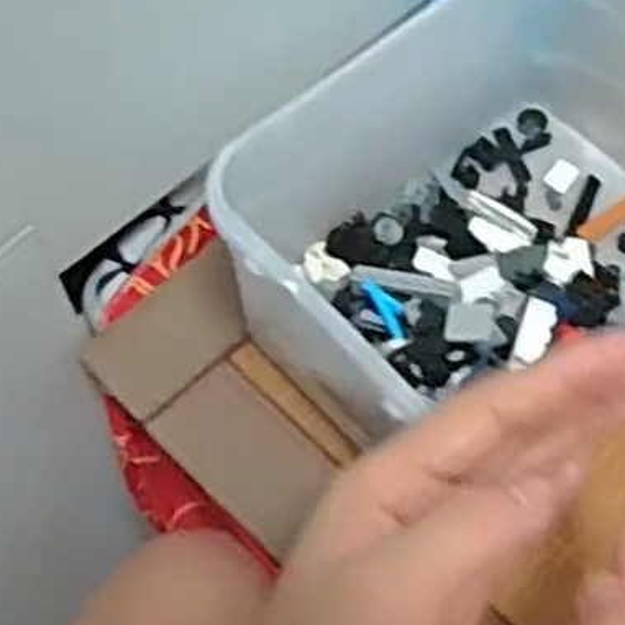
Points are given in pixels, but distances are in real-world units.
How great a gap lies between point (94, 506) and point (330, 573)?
331mm

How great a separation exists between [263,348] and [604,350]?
0.23 metres

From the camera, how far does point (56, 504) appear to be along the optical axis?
0.56 metres

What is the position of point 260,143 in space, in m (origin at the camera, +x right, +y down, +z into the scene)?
(-0.019, -0.061, 0.414)

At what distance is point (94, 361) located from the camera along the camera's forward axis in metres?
0.50

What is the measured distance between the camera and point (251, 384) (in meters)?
0.50

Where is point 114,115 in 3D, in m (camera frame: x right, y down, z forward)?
(-0.080, -0.080, 0.469)

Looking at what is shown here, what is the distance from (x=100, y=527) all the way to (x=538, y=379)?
361mm

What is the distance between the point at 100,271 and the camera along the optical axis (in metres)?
0.52

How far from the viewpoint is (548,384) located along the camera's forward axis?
0.29 metres

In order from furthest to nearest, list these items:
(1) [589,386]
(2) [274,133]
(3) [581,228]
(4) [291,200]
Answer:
(3) [581,228] → (4) [291,200] → (2) [274,133] → (1) [589,386]

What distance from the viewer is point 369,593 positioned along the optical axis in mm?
267

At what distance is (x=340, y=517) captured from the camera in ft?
0.94

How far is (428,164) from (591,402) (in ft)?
0.82

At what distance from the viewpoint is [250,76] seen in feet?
1.75

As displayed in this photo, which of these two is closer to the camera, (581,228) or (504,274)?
(504,274)

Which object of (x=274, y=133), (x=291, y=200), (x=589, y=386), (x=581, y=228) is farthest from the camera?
(x=581, y=228)

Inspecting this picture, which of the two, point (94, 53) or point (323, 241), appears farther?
point (323, 241)

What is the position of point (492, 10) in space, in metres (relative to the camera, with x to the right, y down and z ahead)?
(0.075, -0.125, 0.466)

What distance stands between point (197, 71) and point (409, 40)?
113mm

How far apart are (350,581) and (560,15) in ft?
1.07

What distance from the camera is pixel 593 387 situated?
0.30 metres

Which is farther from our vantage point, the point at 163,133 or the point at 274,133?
the point at 163,133
